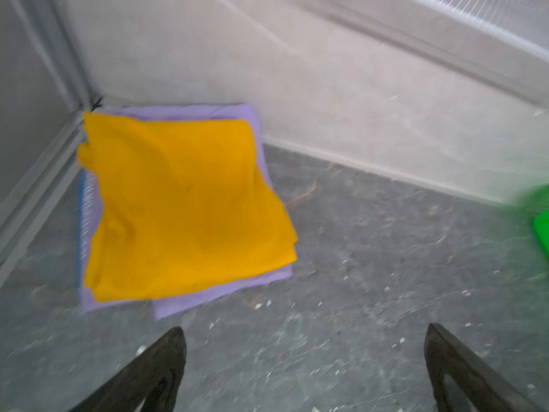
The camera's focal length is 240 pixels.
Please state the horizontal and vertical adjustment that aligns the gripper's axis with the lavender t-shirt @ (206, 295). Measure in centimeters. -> 12.4 centimetres to the left, 13.9 centimetres down
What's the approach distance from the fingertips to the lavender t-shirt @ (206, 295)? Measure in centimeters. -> 15.9 centimetres
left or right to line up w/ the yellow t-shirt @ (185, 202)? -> left
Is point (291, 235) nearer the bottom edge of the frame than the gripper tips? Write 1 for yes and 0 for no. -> 0
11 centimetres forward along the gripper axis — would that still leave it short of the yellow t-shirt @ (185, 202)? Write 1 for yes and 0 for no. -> 1
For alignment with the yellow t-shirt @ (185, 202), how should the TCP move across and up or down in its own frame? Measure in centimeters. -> 14.3 centimetres to the left, 3.8 centimetres down
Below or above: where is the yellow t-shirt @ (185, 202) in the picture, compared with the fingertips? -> above
